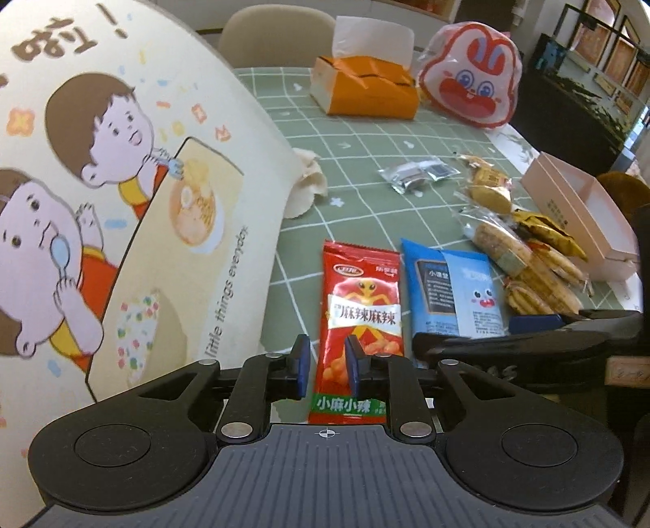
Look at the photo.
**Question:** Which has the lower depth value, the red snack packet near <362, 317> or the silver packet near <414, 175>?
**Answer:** the red snack packet

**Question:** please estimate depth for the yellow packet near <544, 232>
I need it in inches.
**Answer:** about 10.7 inches

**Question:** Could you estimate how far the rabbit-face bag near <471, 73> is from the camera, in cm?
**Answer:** about 42.3 centimetres

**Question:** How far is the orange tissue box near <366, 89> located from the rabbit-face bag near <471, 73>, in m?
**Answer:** about 0.236 metres

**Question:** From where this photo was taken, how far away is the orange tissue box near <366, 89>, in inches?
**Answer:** about 14.7 inches

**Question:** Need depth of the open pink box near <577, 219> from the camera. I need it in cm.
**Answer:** about 30.4 centimetres

